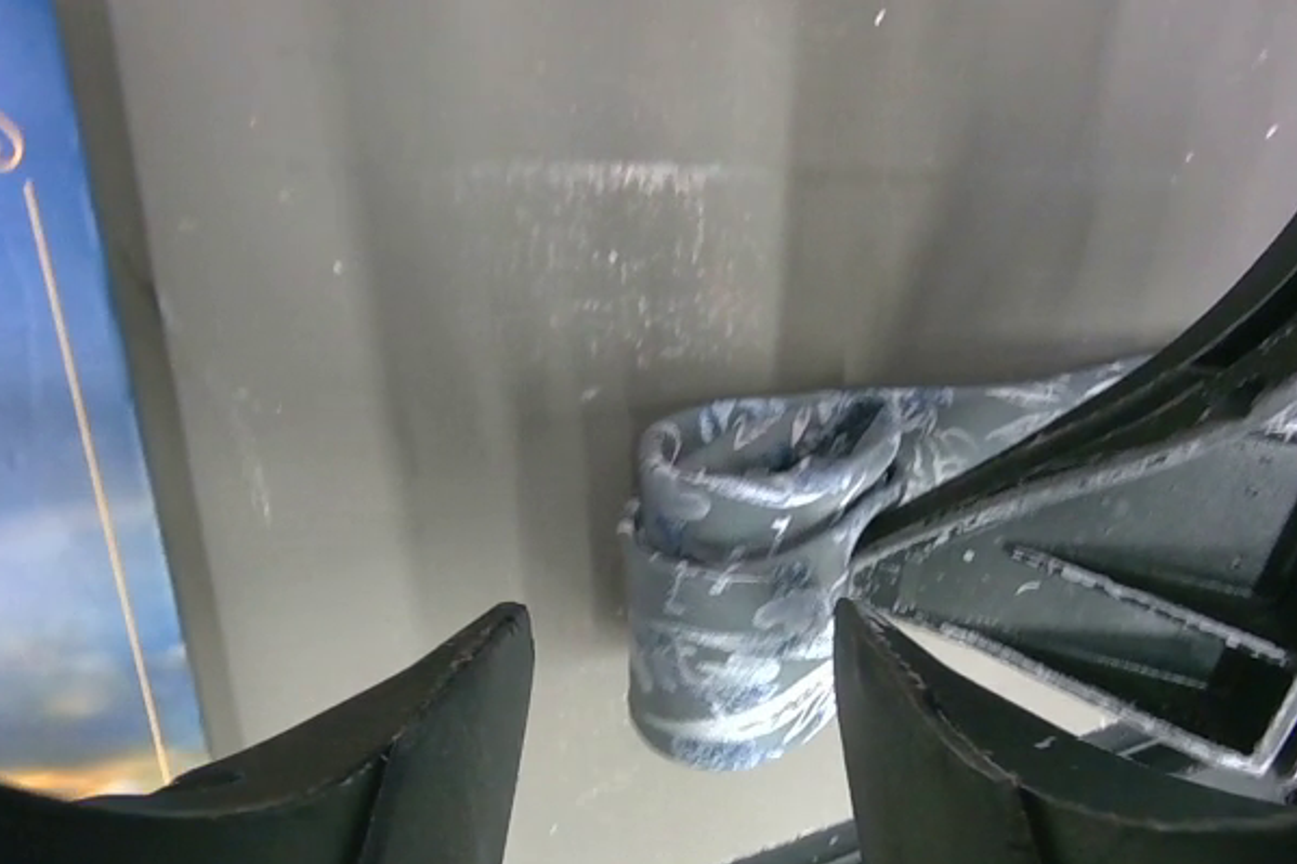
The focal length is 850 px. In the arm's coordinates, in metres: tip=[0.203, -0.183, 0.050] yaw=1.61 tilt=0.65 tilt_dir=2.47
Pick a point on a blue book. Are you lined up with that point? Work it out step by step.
Blue book: at (83, 689)
Spot straight below the gripper: (668, 610)
Gap right in the picture ~ -0.095 m
Gap up in the picture ~ -0.004 m
Picture right, in the arm's axes = (cos(yaw), sin(yaw)) = (cos(1.61), sin(1.61)) = (-0.039, 0.999)
Picture up, in the arm's axes = (-sin(yaw), cos(yaw)) = (-0.999, -0.039)
Move = gap right * picture right + gap up * picture up = -0.095 * (-0.039, 0.999) + (-0.004) * (-0.999, -0.039) = (0.008, -0.095) m
Target = tip + move = (0.203, -0.183) + (0.008, -0.095) = (0.211, -0.278) m
Distance to move = sqrt(0.008**2 + (-0.095)**2) = 0.095 m
Lined up (within 0.02 m)? 0.095 >= 0.02, so no
